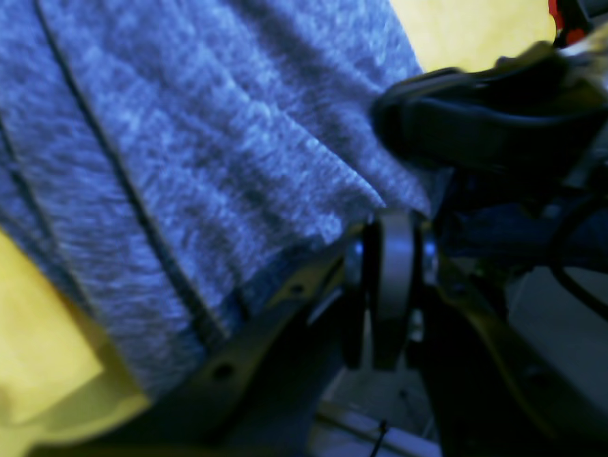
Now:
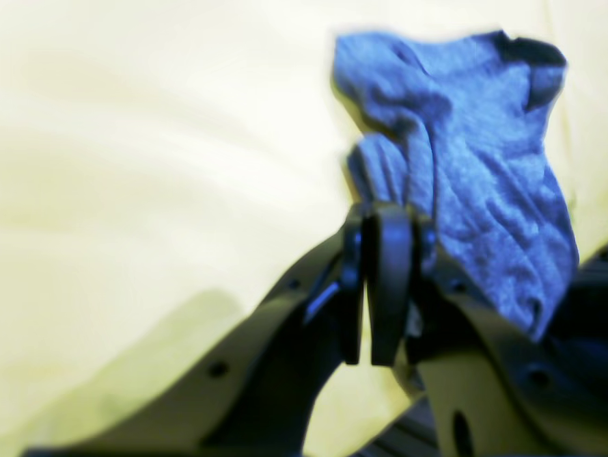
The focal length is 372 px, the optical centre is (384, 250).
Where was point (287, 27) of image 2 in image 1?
out of view
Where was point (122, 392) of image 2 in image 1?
out of view
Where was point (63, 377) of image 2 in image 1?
out of view
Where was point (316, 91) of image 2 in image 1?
out of view
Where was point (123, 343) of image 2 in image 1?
out of view
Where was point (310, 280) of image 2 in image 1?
on the gripper
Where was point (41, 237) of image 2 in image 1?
out of view
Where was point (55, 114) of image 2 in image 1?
out of view
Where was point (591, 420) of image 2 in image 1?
on the gripper
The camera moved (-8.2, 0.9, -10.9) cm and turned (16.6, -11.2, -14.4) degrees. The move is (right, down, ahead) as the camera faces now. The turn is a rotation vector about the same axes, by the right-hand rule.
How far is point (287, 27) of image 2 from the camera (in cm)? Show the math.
In image 1: out of view, so can't triangulate
Estimated depth ≈ 20.9 cm
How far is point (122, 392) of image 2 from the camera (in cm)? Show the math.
In image 1: out of view, so can't triangulate
Estimated depth ≈ 16.4 cm
